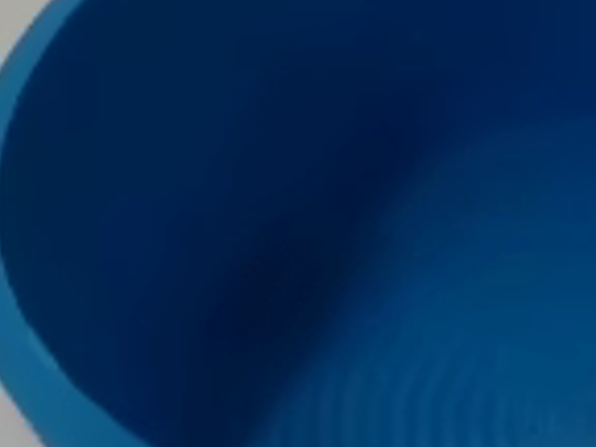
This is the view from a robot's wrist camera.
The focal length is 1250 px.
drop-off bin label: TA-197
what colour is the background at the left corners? It's a pale grey.
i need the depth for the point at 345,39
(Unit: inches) 9.8 inches
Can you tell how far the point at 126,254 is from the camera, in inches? 8.7 inches
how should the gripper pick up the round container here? Open the jaws over the rim and pinch the wall gently, with one jaw inside and one outside.
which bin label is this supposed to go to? It should go to TA-197.
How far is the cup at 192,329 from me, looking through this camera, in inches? 9.5 inches
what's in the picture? A dim, blurry close-up looking into a rounded blue container, possibly a cup or bowl, with faint ridges inside and bits of a pale grey background at the left corners.
